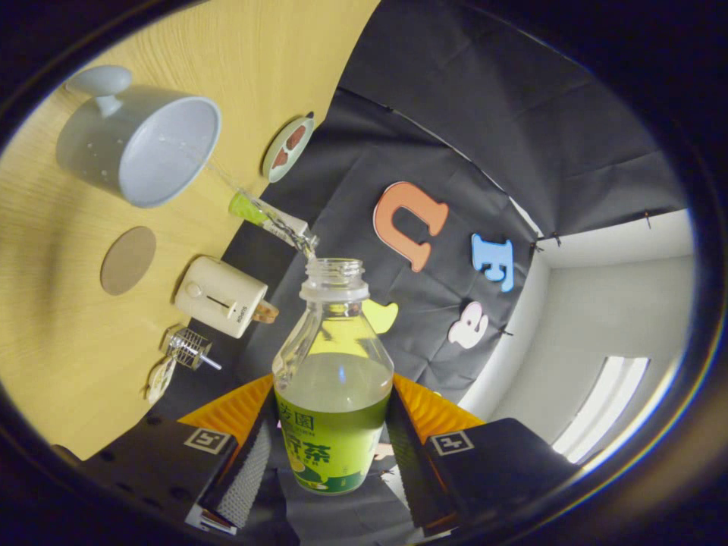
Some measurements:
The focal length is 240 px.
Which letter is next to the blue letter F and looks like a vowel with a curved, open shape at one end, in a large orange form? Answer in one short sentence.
The letter U is next to the blue letter F.
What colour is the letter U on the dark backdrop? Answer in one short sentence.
The letter U is orange.
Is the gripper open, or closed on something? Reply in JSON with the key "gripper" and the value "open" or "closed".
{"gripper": "closed"}
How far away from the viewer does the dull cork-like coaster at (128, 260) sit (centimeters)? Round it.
22
